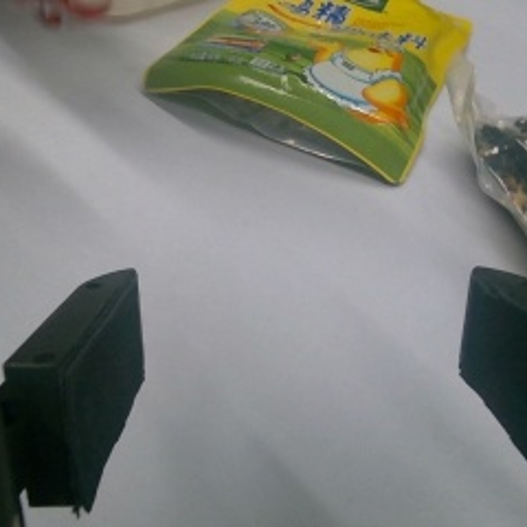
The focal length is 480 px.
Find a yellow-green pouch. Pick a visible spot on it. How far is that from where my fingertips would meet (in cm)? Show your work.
Where the fingertips would meet: at (298, 291), depth ≈ 11.2 cm
Yellow-green pouch: at (312, 75), depth ≈ 23.8 cm
Ahead = object depth - fingertip depth = 23.8 - 11.2 = 12.6 cm
Right of the fingertips ≈ 1.7 cm
Down from the fingertips ≈ -10.0 cm
Distance = sqrt(ahead^2 + right^2 + down^2) = sqrt(12.6^2 + 1.7^2 + (-10.0)^2) = 16.2 cm
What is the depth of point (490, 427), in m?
0.155
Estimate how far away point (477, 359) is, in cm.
9.3
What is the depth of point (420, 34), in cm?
28.9
